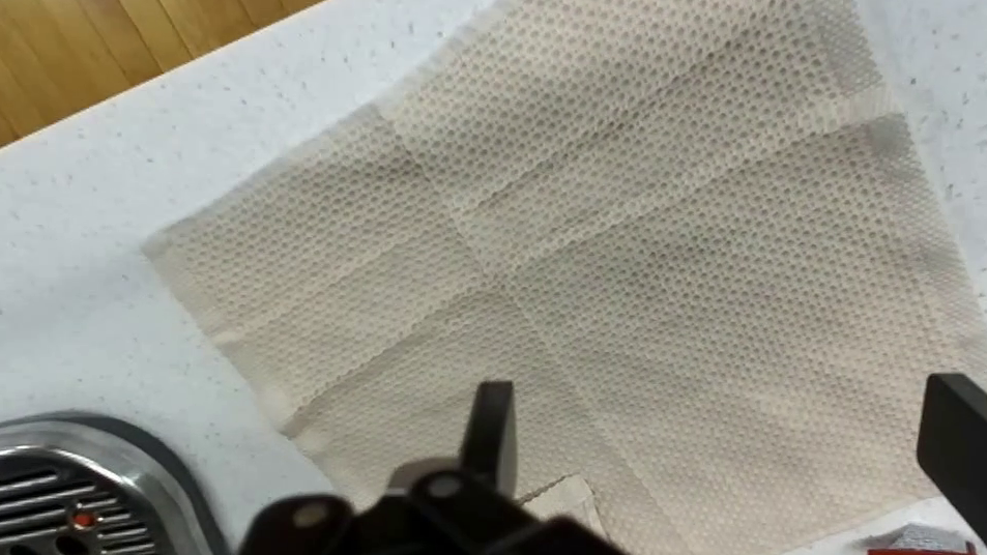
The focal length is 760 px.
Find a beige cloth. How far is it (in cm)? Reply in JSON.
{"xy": [617, 221], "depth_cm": 35.3}
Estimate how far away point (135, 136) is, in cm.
35.2
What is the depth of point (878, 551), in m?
0.421
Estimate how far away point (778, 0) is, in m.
0.302
